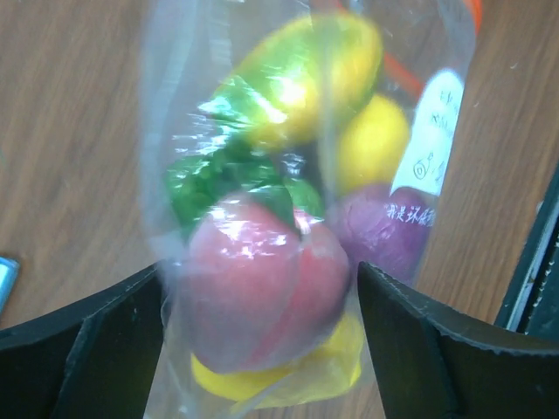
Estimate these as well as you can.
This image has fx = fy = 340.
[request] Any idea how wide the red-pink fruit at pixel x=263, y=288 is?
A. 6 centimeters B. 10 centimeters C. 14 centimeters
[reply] A. 6 centimeters
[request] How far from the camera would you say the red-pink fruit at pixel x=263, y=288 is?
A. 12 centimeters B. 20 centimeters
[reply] A. 12 centimeters
